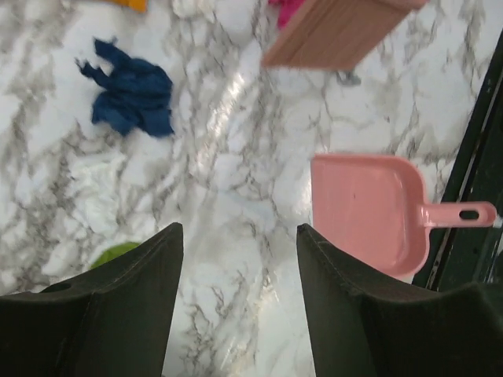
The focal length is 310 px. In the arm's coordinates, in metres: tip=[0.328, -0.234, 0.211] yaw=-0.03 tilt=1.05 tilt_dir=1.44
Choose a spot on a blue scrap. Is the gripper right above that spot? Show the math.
Blue scrap: pixel (135, 98)
Spot straight below the gripper: (218, 237)
Offset right in the picture ≈ -0.086 m
Offset up in the picture ≈ 0.138 m
Picture right, in the arm's axes = (cos(yaw), sin(yaw)) = (cos(-0.03), sin(-0.03)) = (1.000, -0.030)
Picture up, in the arm's axes = (-sin(yaw), cos(yaw)) = (0.030, 1.000)
Move = offset right × picture right + offset up × picture up = -0.086 × (1.000, -0.030) + 0.138 × (0.030, 1.000) = (-0.082, 0.141) m
Goal = tip + move = (0.328, -0.234) + (-0.082, 0.141) = (0.246, -0.093) m
Length of the move = √((-0.082)² + 0.141²) = 0.163 m
Lined up (within 0.02 m)? 0.163 ≥ 0.02, so no
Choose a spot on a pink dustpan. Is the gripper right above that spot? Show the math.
Pink dustpan: pixel (372, 210)
Spot straight below the gripper: (218, 237)
Offset right in the picture ≈ 0.183 m
Offset up in the picture ≈ 0.032 m
Picture right, in the arm's axes = (cos(yaw), sin(yaw)) = (cos(-0.03), sin(-0.03)) = (1.000, -0.030)
Picture up, in the arm's axes = (-sin(yaw), cos(yaw)) = (0.030, 1.000)
Move = offset right × picture right + offset up × picture up = 0.183 × (1.000, -0.030) + 0.032 × (0.030, 1.000) = (0.184, 0.027) m
Goal = tip + move = (0.328, -0.234) + (0.184, 0.027) = (0.512, -0.207) m
Length of the move = √(0.184² + 0.027²) = 0.186 m
Lined up (within 0.02 m)? 0.186 ≥ 0.02, so no
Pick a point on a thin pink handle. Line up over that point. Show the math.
Thin pink handle: pixel (444, 215)
Spot straight below the gripper: (218, 237)
Offset right in the picture ≈ 0.253 m
Offset up in the picture ≈ 0.023 m
Picture right, in the arm's axes = (cos(yaw), sin(yaw)) = (cos(-0.03), sin(-0.03)) = (1.000, -0.030)
Picture up, in the arm's axes = (-sin(yaw), cos(yaw)) = (0.030, 1.000)
Move = offset right × picture right + offset up × picture up = 0.253 × (1.000, -0.030) + 0.023 × (0.030, 1.000) = (0.254, 0.015) m
Goal = tip + move = (0.328, -0.234) + (0.254, 0.015) = (0.582, -0.219) m
Length of the move = √(0.254² + 0.015²) = 0.254 m
Lined up already (within 0.02 m)? 0.254 ≥ 0.02, so no
